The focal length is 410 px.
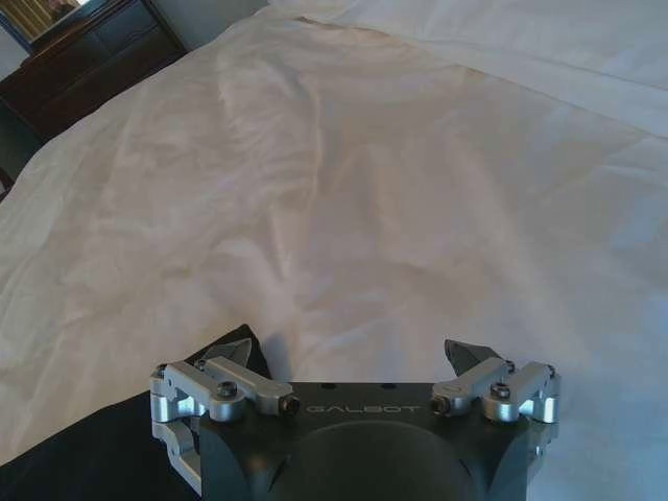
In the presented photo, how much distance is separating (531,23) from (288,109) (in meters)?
0.33

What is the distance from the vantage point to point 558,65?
31.9cm

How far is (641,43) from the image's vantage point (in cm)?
26.9

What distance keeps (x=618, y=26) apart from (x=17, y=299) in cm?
73.7

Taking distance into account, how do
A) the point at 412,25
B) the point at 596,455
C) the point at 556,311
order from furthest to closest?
the point at 412,25
the point at 556,311
the point at 596,455

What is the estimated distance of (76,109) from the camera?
2.71 m

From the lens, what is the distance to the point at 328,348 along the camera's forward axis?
28.1 cm

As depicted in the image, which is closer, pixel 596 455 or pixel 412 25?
pixel 596 455

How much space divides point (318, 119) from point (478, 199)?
287mm

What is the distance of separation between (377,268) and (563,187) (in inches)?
5.42

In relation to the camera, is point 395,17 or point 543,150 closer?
point 543,150

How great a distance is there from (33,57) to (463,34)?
9.927 feet

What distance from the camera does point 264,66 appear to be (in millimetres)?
717

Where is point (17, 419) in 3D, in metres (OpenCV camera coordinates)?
(-0.304, 0.160, 0.397)

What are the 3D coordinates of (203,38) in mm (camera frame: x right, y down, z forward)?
(-954, -1649, 3084)

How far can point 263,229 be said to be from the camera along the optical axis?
1.401 ft

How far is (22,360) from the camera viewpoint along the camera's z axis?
47.8 centimetres

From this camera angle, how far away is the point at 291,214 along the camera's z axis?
0.41m

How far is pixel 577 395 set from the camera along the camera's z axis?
0.639 ft

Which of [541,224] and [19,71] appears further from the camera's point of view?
[19,71]

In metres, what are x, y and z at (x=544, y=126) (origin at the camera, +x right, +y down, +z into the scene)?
(0.170, -0.101, 0.319)

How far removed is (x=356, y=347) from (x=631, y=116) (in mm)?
244

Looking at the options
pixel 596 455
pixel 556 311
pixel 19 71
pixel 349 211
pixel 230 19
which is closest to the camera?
pixel 596 455
